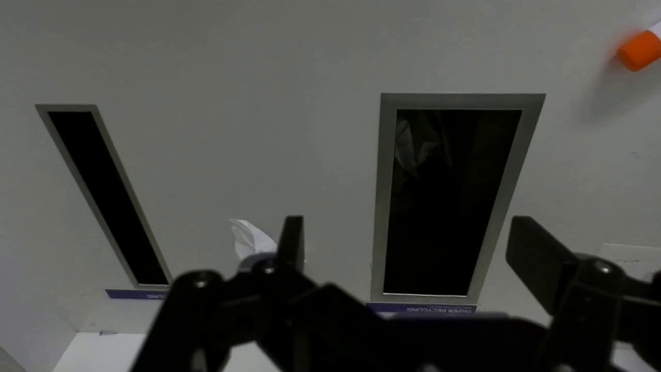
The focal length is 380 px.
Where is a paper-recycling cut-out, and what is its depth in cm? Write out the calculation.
Position in the image: (444, 207)
Opposite edges: (375, 193), (511, 200)
Size in the image = sqrt((511 - 375)**2 + (200 - 193)**2) = 136 px
Real size ~ 16.2 cm
Depth = focal length * real size / size in the image = 380 * 16.2 / 136 = 45.3 cm
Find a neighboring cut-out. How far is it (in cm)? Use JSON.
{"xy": [106, 191], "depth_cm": 48.4}
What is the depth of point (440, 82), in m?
0.37
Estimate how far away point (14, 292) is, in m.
0.59
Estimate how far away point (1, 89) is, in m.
0.40
